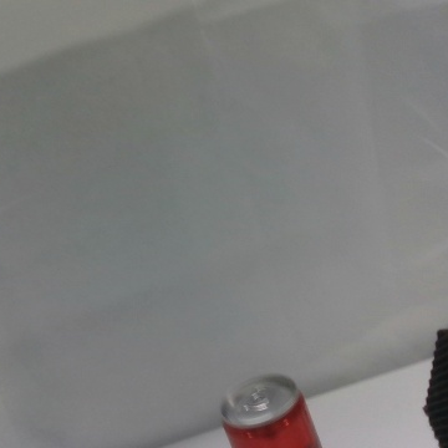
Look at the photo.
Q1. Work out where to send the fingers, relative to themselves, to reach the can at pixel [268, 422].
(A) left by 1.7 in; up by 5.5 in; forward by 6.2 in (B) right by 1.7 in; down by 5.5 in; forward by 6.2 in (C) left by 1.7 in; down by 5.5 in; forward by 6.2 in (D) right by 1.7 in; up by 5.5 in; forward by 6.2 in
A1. B

